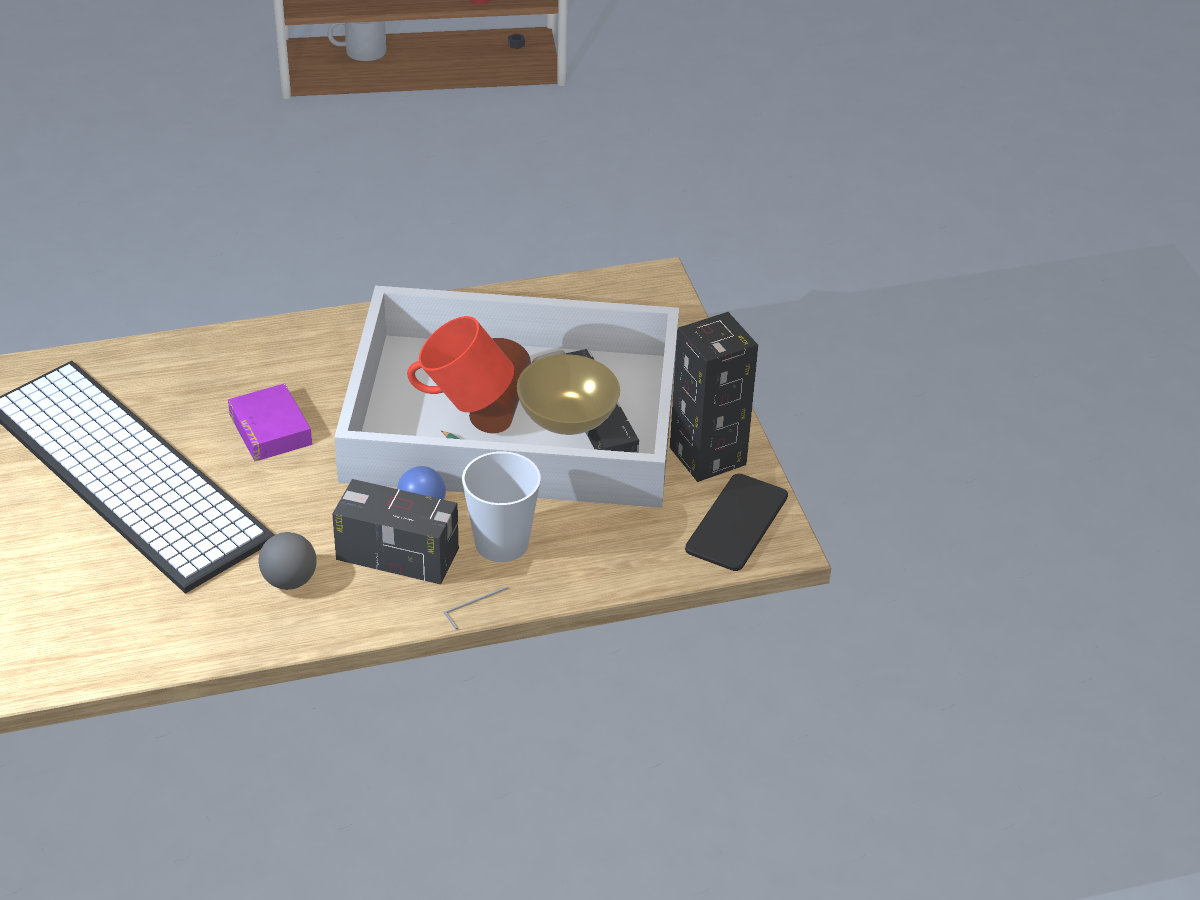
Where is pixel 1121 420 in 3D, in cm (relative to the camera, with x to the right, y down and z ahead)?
(90.2, -5.1, 360.1)

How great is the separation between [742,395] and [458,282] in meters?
1.414

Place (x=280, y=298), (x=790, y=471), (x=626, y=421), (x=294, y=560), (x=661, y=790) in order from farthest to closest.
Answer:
(x=280, y=298) → (x=790, y=471) → (x=661, y=790) → (x=626, y=421) → (x=294, y=560)

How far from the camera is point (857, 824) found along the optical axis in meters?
2.943

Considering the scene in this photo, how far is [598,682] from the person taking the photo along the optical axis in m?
3.127

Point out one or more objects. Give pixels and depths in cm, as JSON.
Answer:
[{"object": "mug", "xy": [463, 365], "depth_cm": 251.9}, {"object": "bowl", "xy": [568, 393], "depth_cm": 262.5}]

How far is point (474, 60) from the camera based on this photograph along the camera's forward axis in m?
4.378

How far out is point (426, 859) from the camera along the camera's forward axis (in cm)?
288.0

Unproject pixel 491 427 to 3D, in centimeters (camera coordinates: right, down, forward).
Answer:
(-13.6, -2.8, 260.8)

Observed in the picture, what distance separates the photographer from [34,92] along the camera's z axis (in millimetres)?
4274

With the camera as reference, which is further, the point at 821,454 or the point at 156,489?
the point at 821,454

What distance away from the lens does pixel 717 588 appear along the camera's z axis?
2.448 metres

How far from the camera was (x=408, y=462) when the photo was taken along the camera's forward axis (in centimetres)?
252.9

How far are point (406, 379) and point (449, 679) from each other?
60.5 centimetres

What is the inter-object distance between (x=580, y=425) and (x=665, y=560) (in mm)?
198

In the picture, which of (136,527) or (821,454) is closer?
(136,527)

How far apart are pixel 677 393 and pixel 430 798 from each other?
0.772 metres

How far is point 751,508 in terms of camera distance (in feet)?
8.318
